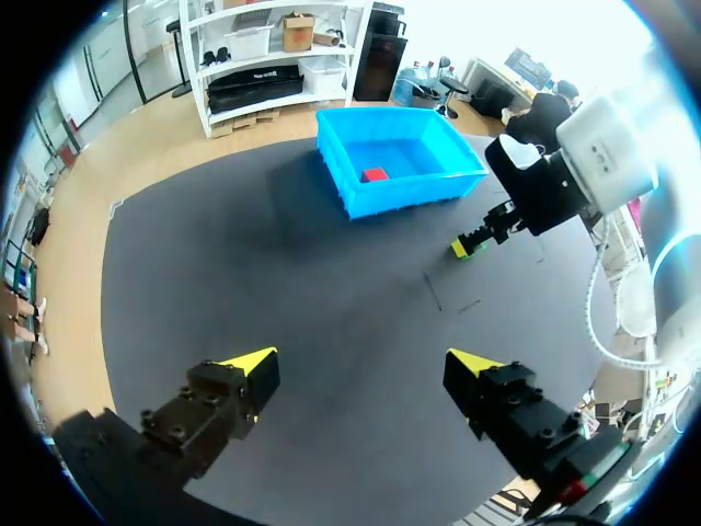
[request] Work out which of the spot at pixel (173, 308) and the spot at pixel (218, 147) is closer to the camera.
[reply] the spot at pixel (173, 308)
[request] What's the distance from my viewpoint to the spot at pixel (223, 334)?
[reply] 0.218 m
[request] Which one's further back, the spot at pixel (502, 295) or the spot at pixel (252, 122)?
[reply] the spot at pixel (252, 122)
